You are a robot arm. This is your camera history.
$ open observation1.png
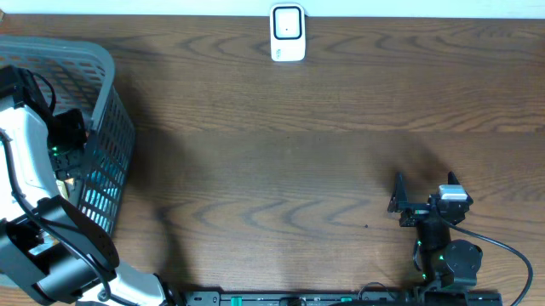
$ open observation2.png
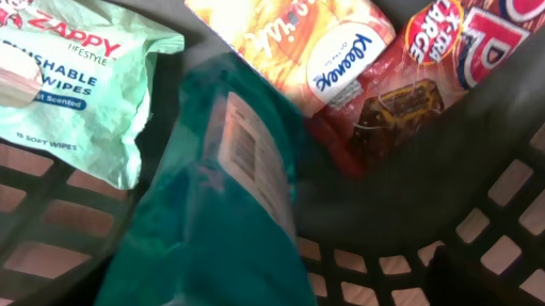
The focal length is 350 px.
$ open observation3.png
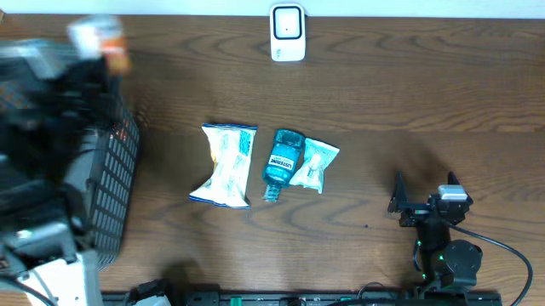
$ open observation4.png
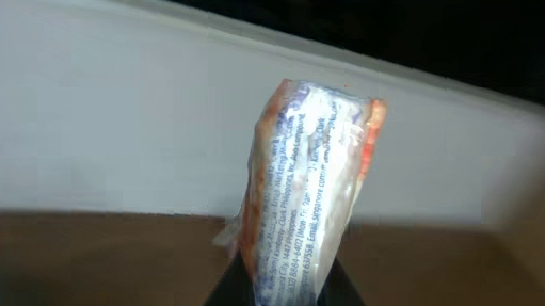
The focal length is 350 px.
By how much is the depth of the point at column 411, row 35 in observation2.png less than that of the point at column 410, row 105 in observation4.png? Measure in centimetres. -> 51.5
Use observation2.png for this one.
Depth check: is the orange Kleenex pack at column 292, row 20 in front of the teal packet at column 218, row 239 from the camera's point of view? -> No.
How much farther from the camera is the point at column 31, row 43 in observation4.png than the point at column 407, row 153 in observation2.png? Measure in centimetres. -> 23.8
